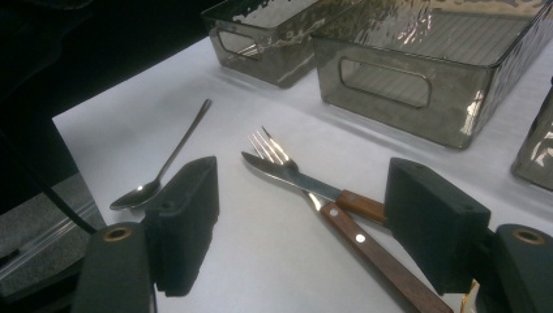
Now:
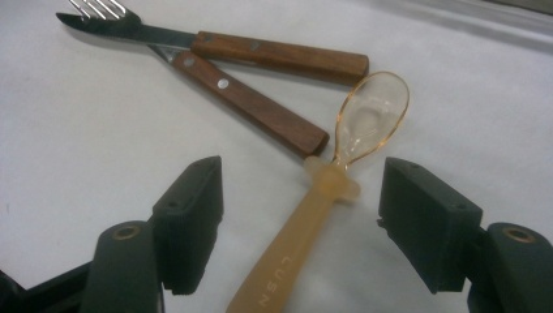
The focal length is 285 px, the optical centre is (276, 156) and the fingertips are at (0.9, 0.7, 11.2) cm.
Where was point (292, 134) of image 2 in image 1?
[419, 302]
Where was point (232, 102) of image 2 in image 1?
[367, 256]
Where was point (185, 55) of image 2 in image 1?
[332, 206]
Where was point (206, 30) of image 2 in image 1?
[349, 190]
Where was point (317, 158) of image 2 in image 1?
out of view
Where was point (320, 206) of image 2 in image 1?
out of view
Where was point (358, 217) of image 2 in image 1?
out of view
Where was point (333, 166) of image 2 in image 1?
out of view
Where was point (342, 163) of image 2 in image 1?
out of view
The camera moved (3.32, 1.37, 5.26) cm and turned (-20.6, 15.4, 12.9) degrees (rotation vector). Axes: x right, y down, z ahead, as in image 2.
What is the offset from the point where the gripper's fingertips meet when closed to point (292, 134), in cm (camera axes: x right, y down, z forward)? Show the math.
Same point in image 1: (419, 302)
Lens distortion: small
Corrected for the turn = (419, 302) rotated by (20.6, -15.4, -12.9) degrees = (338, 161)
Disparity in x = 338 - 292 = 46 px
Pixels from centre = 338 - 276 = 62 px
Depth = (focal length * move right - pixels from centre * move ahead) / disparity = (285 * 3.32 - 62 * 5.26) / 46 = (946.2 - 326.12) / 46 = 620.08 / 46 = 13.5 cm
Right of the camera = (x - centre x) * depth / focal length = (292 - 276) * 13.5 / 285 = 0.8 cm
Down from the camera = (y - centre y) * depth / focal length = (134 - 156) * 13.5 / 285 = -1.0 cm
Offset = (right, down, depth) - fingertips = (0.8, -1.0, 13.5) - (0.9, 0.7, 11.2) = (-0.1, -1.7, 2.3) cm
Between the fingers? no
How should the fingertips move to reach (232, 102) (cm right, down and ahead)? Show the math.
Same point in image 1: (367, 256)
Lens distortion: small
Corrected for the turn = (367, 256) rotated by (20.6, -15.4, -12.9) degrees = (292, 136)
Disparity in x = 292 - 232 = 60 px
Pixels from centre = 292 - 276 = 16 px
Depth = (focal length * move right - pixels from centre * move ahead) / disparity = (285 * 3.32 - 16 * 5.26) / 60 = (946.2 - 84.16) / 60 = 862.04 / 60 = 14.4 cm
Right of the camera = (x - centre x) * depth / focal length = (232 - 276) * 14.4 / 285 = -2.2 cm
Down from the camera = (y - centre y) * depth / focal length = (102 - 156) * 14.4 / 285 = -2.7 cm
Offset = (right, down, depth) - fingertips = (-2.2, -2.7, 14.4) - (0.9, 0.7, 11.2) = (-3.1, -3.4, 3.2) cm
Between the fingers? no
